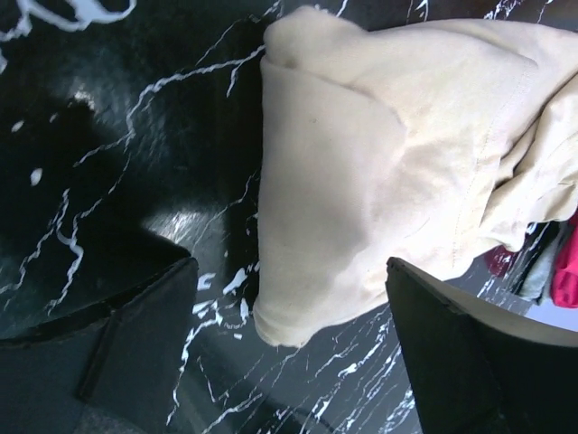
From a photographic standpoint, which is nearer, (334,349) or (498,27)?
(498,27)

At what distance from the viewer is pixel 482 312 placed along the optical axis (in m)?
0.087

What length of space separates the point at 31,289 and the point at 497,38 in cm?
25.7

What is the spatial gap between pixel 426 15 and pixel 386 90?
0.244ft

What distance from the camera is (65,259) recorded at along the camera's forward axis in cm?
12.1

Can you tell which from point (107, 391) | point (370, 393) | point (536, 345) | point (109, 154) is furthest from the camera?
point (370, 393)

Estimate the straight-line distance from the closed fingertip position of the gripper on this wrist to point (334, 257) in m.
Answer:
0.021

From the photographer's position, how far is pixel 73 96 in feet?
0.344

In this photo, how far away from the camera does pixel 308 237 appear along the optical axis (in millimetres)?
143

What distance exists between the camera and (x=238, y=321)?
185 millimetres

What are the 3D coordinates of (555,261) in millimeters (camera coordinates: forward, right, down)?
(477, 359, 56)

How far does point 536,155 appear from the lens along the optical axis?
0.287m

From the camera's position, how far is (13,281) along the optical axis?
114 millimetres

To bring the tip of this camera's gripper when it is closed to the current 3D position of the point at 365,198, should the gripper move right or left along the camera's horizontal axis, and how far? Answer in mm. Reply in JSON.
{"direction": "right", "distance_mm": 33}

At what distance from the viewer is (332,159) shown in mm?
135

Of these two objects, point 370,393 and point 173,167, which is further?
point 370,393

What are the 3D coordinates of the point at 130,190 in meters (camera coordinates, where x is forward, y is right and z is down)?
(0.125, -0.058, -0.011)

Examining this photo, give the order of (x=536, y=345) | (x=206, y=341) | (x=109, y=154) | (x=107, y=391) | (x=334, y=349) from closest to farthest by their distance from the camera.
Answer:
(x=536, y=345) < (x=107, y=391) < (x=109, y=154) < (x=206, y=341) < (x=334, y=349)

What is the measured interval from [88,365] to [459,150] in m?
0.198

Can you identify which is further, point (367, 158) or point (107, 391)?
point (367, 158)

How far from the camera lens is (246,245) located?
16.8 cm

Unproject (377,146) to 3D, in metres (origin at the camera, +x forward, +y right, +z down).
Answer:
(0.146, 0.035, -0.030)

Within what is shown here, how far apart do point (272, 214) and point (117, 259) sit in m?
0.061

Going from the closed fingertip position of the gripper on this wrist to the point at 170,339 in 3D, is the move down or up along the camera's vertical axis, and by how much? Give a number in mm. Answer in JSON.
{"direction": "down", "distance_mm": 20}

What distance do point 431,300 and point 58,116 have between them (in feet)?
0.399

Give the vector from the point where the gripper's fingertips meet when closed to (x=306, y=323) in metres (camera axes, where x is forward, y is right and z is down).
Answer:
(0.012, 0.008, 0.027)

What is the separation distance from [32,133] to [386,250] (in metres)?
0.152
